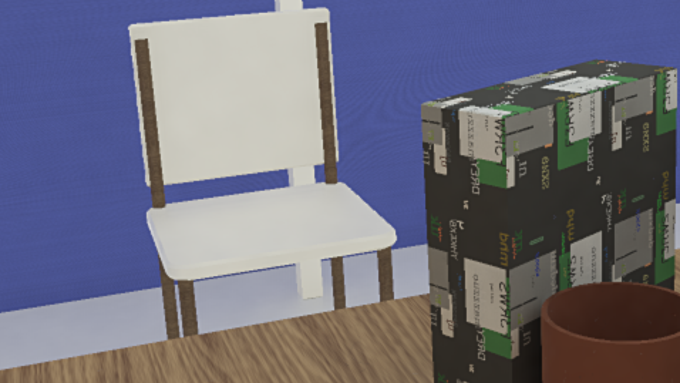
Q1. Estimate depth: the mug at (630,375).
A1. 524 millimetres

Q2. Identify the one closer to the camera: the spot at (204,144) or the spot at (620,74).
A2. the spot at (620,74)

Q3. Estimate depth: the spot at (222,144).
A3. 2352 millimetres

